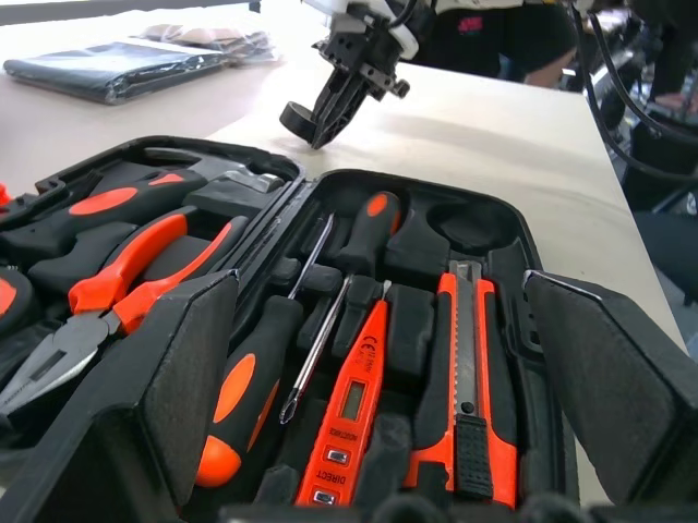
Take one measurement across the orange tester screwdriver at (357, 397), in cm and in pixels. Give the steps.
Physical size: about 1.7 cm
Opposite edges: (333, 390), (376, 403)
Size in the image = sqrt((376 - 333)^2 + (403 - 390)^2) = 45 px
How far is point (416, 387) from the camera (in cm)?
18.1
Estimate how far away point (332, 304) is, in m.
0.206
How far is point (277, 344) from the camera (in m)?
0.178
